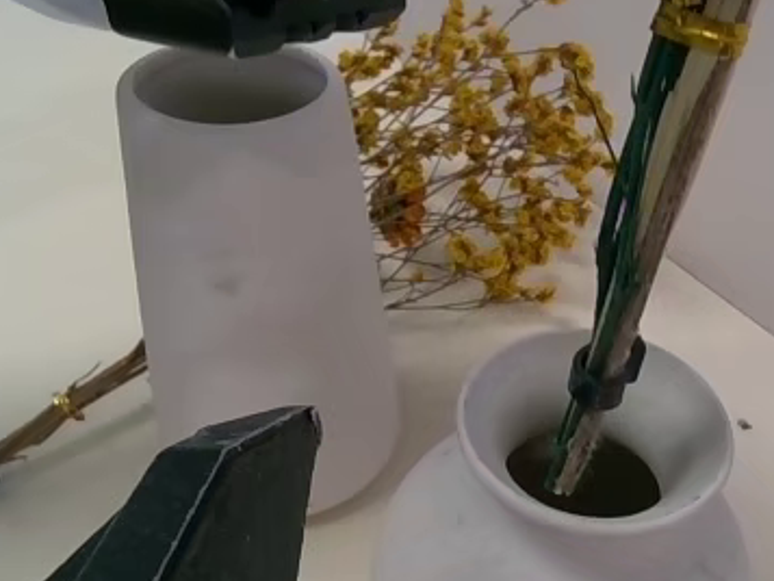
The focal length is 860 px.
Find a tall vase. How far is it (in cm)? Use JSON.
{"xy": [259, 295], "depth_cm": 23.2}
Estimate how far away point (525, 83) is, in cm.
34.0
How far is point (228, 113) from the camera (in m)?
0.242
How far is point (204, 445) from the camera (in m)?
0.078
